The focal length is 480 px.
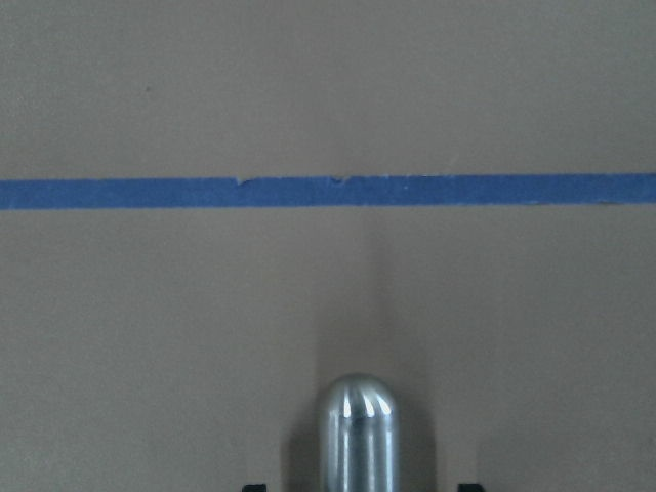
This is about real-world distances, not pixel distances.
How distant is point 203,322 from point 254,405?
33 mm

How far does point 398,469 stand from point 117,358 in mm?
100

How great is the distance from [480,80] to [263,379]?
0.399 feet

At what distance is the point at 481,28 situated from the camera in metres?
0.155

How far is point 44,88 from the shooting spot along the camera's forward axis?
0.158 m

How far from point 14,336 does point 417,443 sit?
0.459 ft

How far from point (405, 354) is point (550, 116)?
0.091 m

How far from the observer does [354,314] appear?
158 mm

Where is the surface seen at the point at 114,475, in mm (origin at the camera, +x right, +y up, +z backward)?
(-73, -77, -161)

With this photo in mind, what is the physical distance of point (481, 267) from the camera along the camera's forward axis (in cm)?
15.7

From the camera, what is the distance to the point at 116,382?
6.31 inches

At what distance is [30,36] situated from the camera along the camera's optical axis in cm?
15.7

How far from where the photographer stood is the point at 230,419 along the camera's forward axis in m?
0.160

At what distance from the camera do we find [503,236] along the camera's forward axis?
0.156m

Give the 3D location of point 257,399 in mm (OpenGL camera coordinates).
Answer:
(-24, -50, -159)

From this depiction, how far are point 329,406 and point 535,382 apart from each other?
0.225ft

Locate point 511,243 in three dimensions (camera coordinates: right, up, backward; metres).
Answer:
(0.060, 0.002, -0.156)

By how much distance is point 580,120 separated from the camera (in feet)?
0.508
